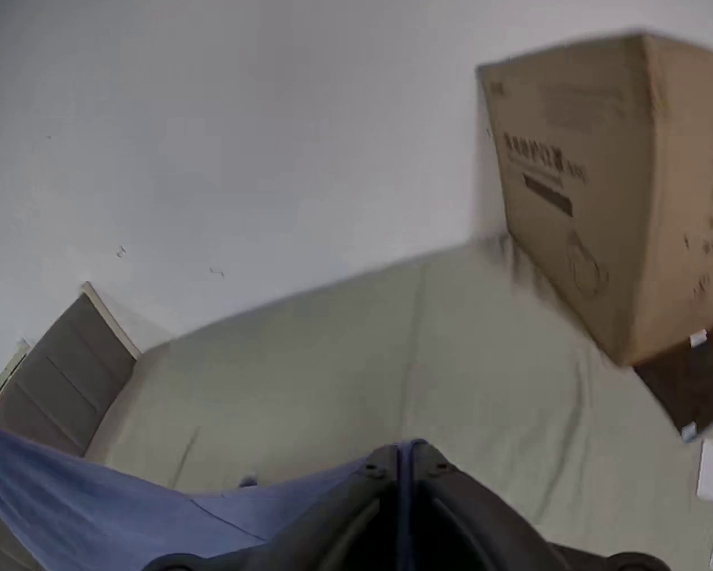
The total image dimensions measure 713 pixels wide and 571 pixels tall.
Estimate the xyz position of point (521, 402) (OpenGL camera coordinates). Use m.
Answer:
(0.255, -0.181, -0.430)

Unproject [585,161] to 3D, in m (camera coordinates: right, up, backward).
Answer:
(0.344, 0.205, -0.390)

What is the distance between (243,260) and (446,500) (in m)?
1.011

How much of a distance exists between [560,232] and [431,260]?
401 mm

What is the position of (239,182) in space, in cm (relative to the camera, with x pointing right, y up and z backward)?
(-34.0, 29.7, -87.1)

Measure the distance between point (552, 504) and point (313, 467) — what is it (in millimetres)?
369

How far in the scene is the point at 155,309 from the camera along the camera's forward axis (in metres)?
1.086

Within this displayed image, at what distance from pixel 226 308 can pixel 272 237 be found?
0.324 metres

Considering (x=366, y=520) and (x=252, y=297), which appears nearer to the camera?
(x=366, y=520)

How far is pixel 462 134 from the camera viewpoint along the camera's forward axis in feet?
2.590

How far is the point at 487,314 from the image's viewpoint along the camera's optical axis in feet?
2.066

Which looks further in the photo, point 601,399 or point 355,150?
point 355,150

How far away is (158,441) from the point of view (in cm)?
65.6

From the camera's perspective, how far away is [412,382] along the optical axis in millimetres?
554

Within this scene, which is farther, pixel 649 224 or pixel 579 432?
pixel 579 432

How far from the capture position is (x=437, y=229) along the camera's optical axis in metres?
0.929

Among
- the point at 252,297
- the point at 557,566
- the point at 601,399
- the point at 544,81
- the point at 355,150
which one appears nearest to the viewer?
the point at 557,566

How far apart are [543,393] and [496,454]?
0.131m

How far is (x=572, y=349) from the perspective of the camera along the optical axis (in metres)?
0.471

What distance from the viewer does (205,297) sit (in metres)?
1.056

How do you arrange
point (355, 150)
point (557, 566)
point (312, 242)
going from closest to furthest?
point (557, 566), point (355, 150), point (312, 242)

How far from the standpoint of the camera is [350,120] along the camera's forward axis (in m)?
0.786

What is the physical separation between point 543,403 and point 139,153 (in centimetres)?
119.7
